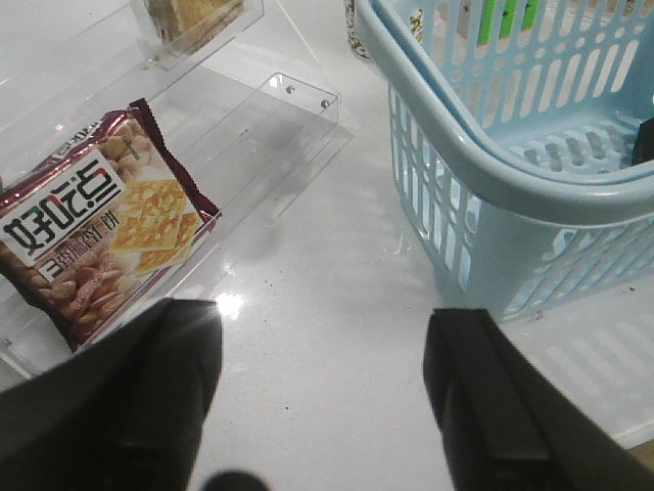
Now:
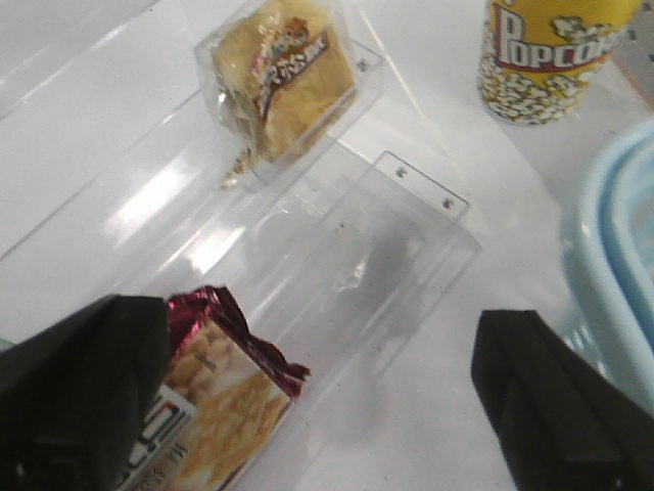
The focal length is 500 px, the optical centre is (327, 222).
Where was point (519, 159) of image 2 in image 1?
[379, 82]
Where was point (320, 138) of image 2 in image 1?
[217, 34]
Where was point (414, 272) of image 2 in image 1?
[303, 154]
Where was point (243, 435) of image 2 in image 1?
[165, 236]
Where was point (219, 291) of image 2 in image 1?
[139, 103]
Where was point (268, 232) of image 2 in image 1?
[188, 140]
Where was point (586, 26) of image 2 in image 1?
out of view
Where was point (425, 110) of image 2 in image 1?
[311, 59]
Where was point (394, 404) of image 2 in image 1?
[288, 232]
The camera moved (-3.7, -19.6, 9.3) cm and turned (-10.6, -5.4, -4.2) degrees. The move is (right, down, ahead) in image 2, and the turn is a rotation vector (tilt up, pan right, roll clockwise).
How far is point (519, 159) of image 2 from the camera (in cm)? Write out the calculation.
Same point in image 1: (379, 82)
Lens distortion: small
Corrected for the turn = (379, 82) rotated by (10.6, 5.4, 4.2) degrees = (448, -21)
Disparity in y = -21 - 159 = -180 px
Pixels from centre = -21 - 222 = -243 px
Depth = (focal length · move down - pixels from centre · move ahead) / disparity = (500 · (-19.6) - (-243) · 9.3) / (-180) = (-9800 - (-2259.9)) / (-180) = -7540.1 / (-180) = 41.9 cm
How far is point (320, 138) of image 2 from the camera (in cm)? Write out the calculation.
Same point in image 1: (217, 34)
Lens distortion: small
Corrected for the turn = (217, 34) rotated by (10.6, 5.4, 4.2) degrees = (276, -83)
Disparity in y = -83 - 138 = -221 px
Pixels from centre = -83 - 222 = -305 px
Depth = (focal length · move down - pixels from centre · move ahead) / disparity = (500 · (-19.6) - (-305) · 9.3) / (-221) = (-9800 - (-2836.5)) / (-221) = -6963.5 / (-221) = 31.5 cm
